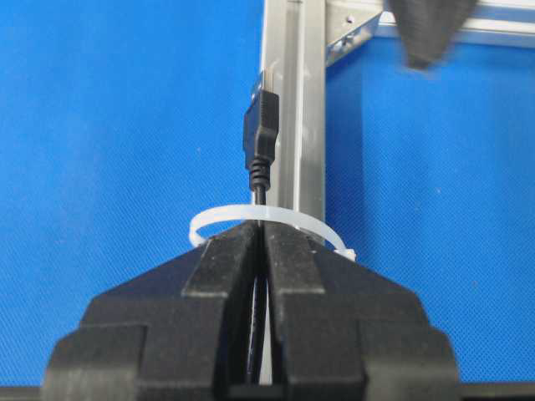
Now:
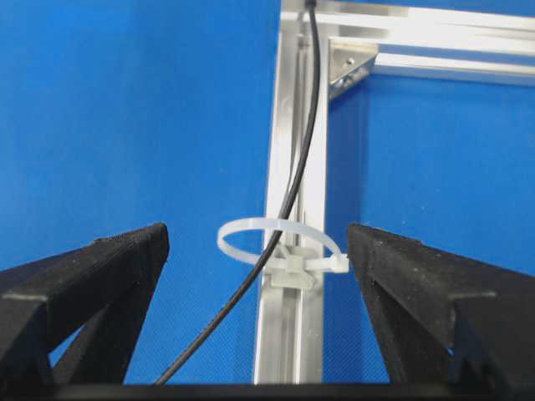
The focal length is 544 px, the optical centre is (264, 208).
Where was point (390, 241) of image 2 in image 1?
on the gripper
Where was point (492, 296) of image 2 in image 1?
on the gripper
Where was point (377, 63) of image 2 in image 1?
[381, 23]
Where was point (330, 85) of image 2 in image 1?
[327, 47]
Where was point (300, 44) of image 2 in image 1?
[291, 0]
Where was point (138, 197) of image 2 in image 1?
[101, 182]
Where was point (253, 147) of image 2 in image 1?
[238, 122]
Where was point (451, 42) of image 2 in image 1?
out of view
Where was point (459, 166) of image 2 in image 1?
[478, 142]
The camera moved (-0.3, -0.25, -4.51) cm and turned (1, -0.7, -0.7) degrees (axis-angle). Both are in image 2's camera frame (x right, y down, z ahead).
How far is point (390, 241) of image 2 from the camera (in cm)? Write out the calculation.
Same point in image 1: it moves with the camera, so can't triangulate
Depth ≈ 13.2 cm
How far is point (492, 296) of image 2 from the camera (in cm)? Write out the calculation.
Same point in image 1: it moves with the camera, so can't triangulate
Depth ≈ 9.5 cm
